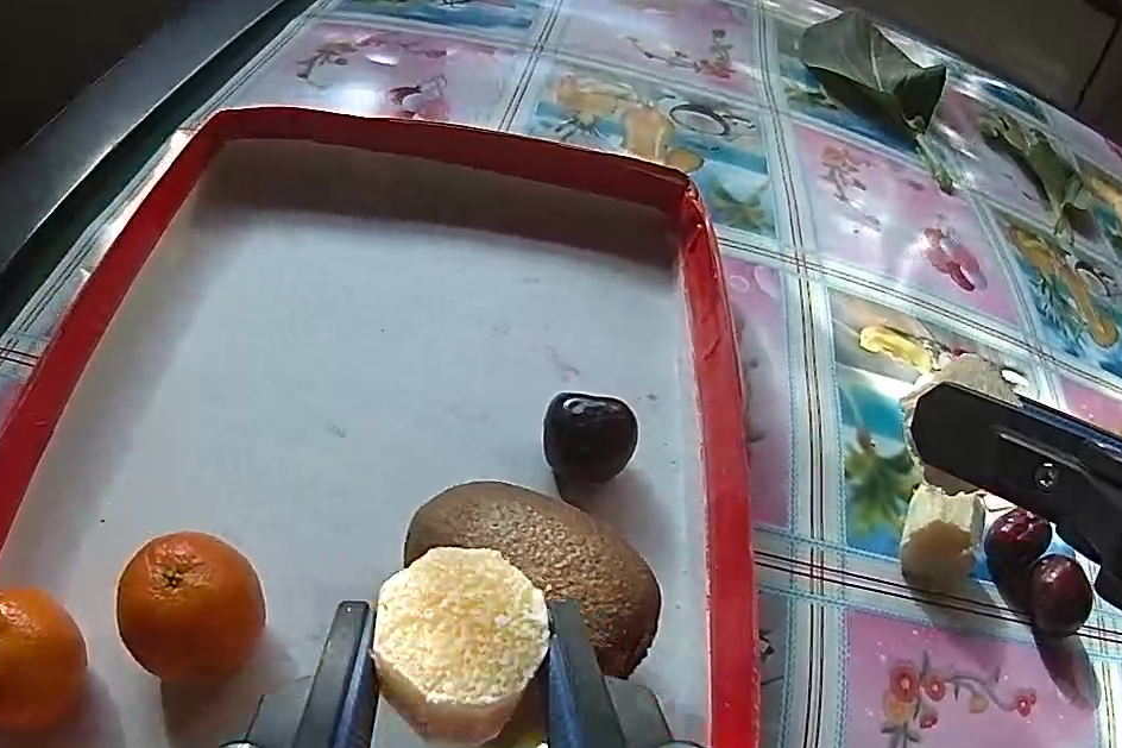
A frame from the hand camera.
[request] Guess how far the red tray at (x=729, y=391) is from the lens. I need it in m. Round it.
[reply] Around 0.21 m
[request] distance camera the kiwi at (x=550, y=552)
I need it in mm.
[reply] Around 158 mm
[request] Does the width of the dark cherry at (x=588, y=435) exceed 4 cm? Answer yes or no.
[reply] No
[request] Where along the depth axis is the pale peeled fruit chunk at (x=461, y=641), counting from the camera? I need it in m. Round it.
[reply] Around 0.11 m
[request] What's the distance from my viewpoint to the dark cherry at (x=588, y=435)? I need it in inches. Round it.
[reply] Around 8 in
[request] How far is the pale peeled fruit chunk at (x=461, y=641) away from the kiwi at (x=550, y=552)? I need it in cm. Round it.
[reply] Around 5 cm
